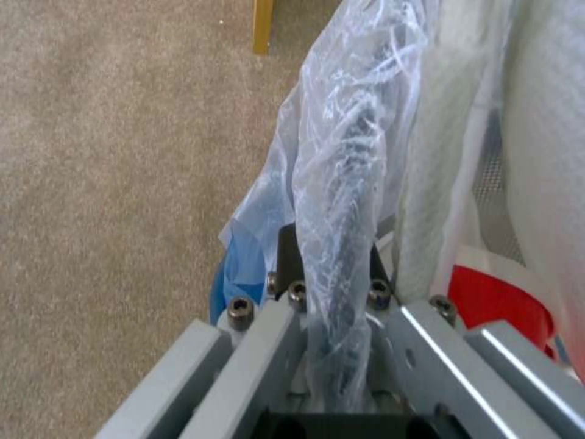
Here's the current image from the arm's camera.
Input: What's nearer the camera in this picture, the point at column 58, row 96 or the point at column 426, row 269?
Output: point at column 426, row 269
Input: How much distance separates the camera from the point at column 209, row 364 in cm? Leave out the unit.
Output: 7.8
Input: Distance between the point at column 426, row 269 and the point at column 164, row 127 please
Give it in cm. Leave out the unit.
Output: 42.6
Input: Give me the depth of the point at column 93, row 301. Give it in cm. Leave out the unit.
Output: 34.9
